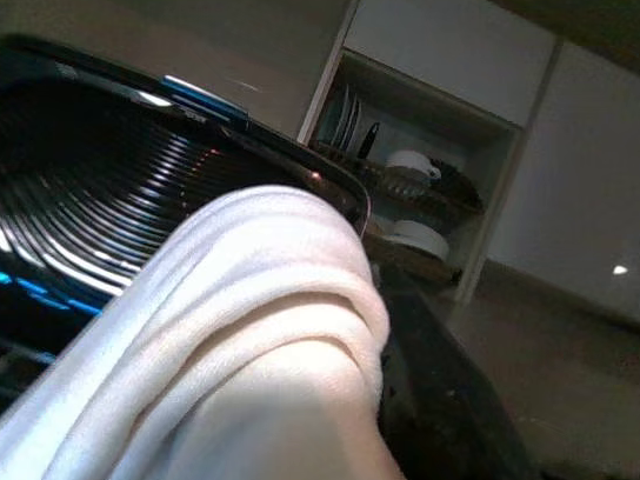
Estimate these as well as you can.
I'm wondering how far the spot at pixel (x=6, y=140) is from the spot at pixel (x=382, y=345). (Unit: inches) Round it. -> 20 inches
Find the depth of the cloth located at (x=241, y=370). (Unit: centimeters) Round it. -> 6 centimeters
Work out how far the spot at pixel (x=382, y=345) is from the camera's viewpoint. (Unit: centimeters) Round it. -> 7 centimeters
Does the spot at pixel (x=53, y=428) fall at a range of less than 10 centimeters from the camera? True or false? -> true
